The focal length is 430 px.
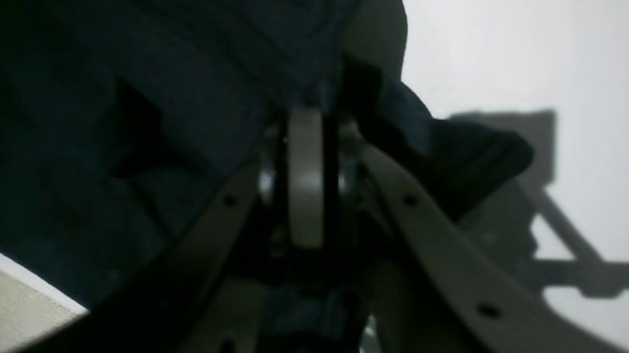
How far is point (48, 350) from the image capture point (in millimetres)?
50

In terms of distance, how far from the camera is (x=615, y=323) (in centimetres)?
20.1

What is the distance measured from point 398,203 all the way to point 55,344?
5.9cm

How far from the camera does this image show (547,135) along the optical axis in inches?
7.17

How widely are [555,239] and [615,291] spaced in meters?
0.038

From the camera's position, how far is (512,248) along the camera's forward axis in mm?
198

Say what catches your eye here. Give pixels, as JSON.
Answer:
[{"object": "t-shirt", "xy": [90, 34]}]

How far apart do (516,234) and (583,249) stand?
0.031 metres

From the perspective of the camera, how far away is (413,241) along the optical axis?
0.237 ft

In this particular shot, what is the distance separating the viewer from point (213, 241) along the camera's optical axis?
7.4 centimetres

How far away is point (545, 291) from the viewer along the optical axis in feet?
0.662

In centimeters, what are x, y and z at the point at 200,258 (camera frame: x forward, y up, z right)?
(6.9, -1.3, -1.8)

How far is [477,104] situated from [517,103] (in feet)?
0.056

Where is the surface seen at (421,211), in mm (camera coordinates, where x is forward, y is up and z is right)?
(81, -7, 20)

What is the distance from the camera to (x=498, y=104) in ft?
0.593
